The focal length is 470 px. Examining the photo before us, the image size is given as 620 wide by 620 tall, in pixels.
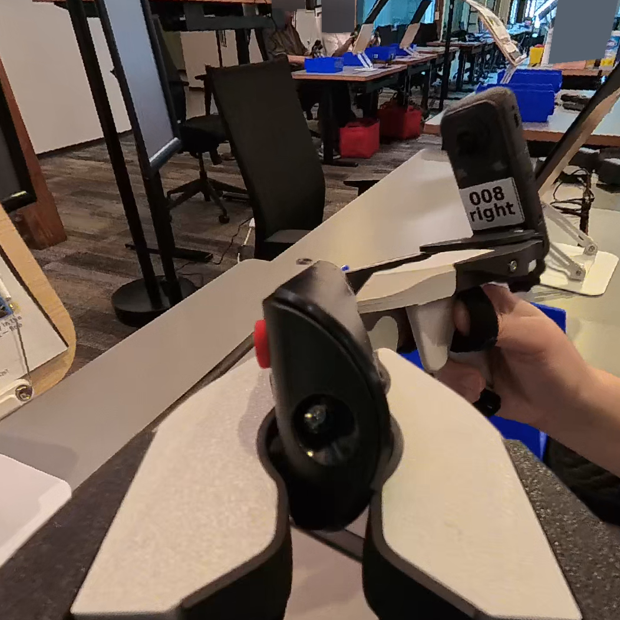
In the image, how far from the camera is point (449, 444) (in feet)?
0.291

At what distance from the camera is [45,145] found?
5073 millimetres

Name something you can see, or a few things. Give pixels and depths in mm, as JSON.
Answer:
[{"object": "grey table", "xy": [136, 357], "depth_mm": 655}, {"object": "black remote", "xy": [323, 406], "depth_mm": 81}, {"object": "white stand", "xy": [11, 493], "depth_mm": 444}]

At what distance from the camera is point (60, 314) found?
418mm

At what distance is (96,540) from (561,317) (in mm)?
565

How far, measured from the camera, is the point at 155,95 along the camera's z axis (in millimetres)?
1012

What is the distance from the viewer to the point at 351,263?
994 millimetres

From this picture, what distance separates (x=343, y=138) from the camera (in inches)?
187.79

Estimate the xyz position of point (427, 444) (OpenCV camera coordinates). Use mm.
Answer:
(23, 27, 89)

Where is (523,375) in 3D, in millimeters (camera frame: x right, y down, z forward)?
(139, 44, 294)

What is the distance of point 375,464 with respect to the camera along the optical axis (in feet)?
0.262

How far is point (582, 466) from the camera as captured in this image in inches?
16.80
